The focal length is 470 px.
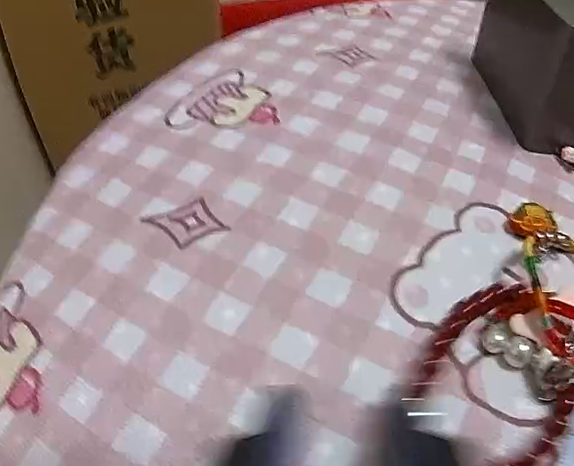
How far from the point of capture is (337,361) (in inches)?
5.23

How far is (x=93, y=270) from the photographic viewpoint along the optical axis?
157 mm

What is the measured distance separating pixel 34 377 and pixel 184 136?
12.1 cm

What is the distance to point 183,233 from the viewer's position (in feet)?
0.55

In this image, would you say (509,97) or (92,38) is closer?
(509,97)

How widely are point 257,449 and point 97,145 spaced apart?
0.16 metres

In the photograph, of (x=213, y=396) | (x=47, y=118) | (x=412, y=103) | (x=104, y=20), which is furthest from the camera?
(x=47, y=118)

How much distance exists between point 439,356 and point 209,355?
0.07 m

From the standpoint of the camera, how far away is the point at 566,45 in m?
0.15

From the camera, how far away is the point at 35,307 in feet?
0.48

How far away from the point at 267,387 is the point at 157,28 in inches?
34.86

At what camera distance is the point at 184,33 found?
0.87 meters

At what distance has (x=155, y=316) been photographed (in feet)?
0.47

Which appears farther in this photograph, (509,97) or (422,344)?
(509,97)

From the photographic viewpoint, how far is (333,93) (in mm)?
224

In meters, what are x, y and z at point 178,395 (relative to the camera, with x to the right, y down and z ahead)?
(-0.032, 0.046, 0.127)

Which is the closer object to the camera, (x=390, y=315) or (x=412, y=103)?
(x=390, y=315)

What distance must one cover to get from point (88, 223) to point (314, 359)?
0.339ft

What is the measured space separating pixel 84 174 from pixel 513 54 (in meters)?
0.21

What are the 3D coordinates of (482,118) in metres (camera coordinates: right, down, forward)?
(0.094, -0.059, 0.212)

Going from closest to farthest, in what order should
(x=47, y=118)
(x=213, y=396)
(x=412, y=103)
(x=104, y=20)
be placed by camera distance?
1. (x=213, y=396)
2. (x=412, y=103)
3. (x=104, y=20)
4. (x=47, y=118)

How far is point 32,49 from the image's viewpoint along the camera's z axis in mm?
794

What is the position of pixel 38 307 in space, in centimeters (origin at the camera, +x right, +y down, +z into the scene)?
(-8.9, 2.4, 14.8)
